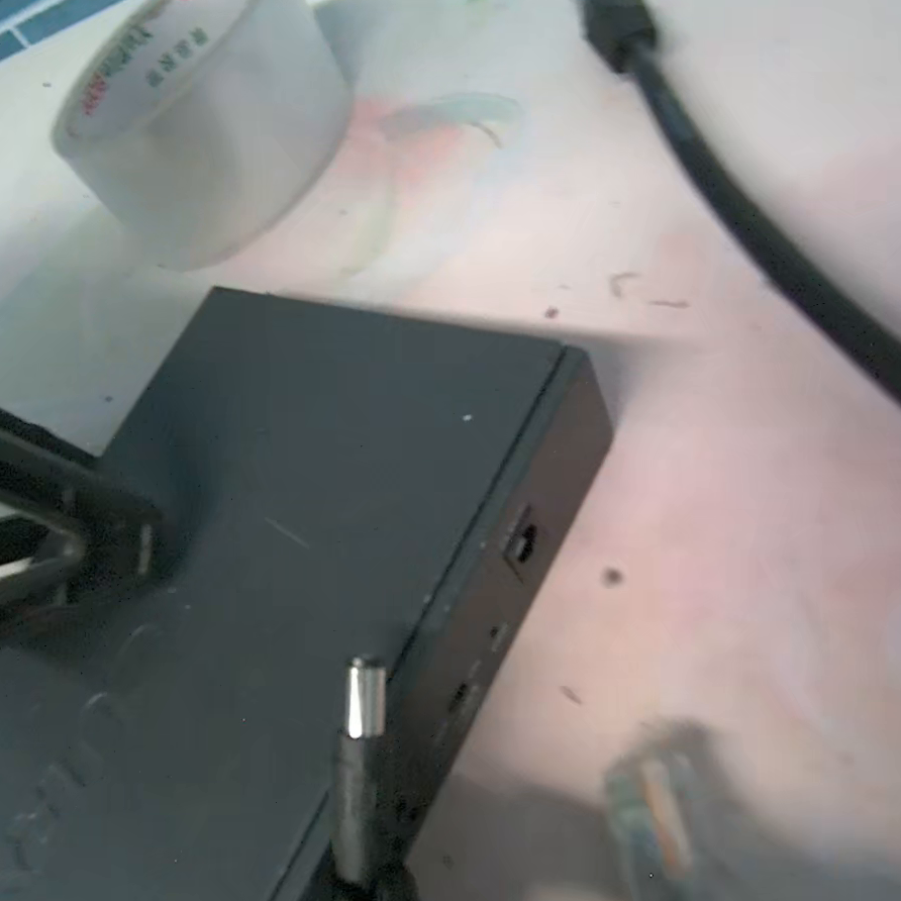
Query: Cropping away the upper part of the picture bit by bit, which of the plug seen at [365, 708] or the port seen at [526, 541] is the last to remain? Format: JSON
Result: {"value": "the plug"}
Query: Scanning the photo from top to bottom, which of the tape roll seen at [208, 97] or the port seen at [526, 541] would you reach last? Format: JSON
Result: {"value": "the port"}
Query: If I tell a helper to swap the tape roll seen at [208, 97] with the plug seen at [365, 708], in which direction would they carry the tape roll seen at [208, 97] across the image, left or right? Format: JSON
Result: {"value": "right"}
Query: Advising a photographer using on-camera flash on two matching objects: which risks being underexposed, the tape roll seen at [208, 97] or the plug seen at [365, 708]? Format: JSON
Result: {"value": "the tape roll"}
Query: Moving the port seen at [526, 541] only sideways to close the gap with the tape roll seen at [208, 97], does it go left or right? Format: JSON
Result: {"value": "left"}
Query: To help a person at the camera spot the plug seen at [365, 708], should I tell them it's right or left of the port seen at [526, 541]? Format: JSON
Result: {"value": "left"}
